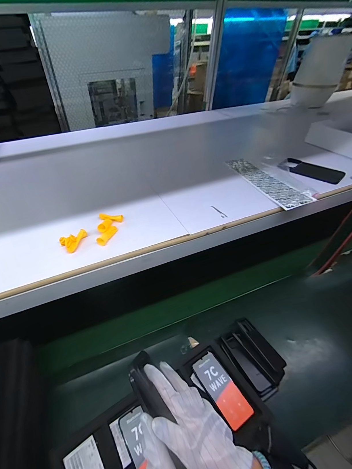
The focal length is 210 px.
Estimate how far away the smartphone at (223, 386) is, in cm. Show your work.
Edges: (199, 360), (245, 422)
Physical size parallel to the image plane ≈ 20.5 cm
Size in pixels = √((245 - 199)² + (422 - 360)²) = 77 px
Depth = focal length × physical size / size in pixels = 210 × 20.5 / 77 = 55.9 cm
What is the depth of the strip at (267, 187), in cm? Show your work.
Edges: (229, 160), (303, 205)
Physical size parallel to the image plane ≈ 25.3 cm
Size in pixels = √((303 - 229)² + (205 - 160)²) = 87 px
Depth = focal length × physical size / size in pixels = 210 × 25.3 / 87 = 61.1 cm
